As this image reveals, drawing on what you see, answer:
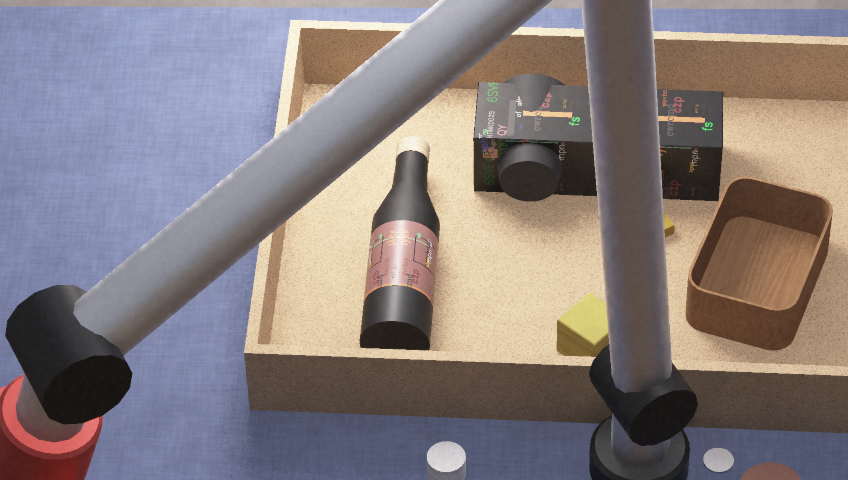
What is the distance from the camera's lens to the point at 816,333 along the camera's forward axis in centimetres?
251.5

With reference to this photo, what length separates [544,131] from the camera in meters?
2.588

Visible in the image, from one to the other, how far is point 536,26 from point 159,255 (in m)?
0.955

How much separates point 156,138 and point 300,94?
0.139 metres

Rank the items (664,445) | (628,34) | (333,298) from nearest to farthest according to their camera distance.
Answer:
(628,34)
(664,445)
(333,298)

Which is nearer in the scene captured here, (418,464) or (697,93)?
(418,464)

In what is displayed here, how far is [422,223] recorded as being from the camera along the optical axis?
253.6 cm

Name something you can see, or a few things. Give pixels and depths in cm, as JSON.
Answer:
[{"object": "cylinder", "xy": [446, 461], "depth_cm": 240.5}, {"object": "bottle", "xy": [402, 258], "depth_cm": 250.3}]

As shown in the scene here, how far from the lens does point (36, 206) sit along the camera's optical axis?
2639 mm

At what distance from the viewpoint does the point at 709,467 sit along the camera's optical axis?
7.944ft

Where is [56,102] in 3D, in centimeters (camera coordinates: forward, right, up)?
(272.7, -34.3, 12.8)

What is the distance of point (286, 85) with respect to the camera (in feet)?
8.628

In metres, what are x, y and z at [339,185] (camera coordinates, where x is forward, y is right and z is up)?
(2.644, -0.076, 0.049)

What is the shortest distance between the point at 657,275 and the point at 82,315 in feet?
1.664

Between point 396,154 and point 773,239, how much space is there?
34.4 cm

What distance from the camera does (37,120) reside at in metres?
2.712

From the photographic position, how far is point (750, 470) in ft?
7.806

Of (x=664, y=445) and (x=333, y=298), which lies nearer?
(x=664, y=445)
